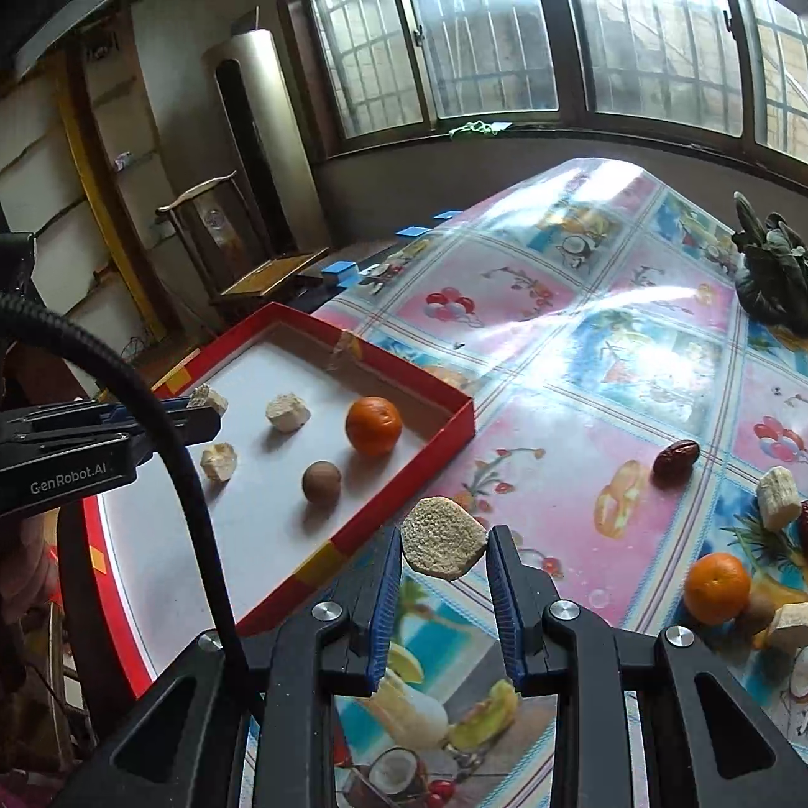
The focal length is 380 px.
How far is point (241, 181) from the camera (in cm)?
130.1
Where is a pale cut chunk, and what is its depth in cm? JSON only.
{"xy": [442, 539], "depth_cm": 11.7}
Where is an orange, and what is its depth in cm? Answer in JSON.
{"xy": [718, 585], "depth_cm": 12.4}
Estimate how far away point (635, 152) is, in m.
0.81
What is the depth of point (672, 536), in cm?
17.0
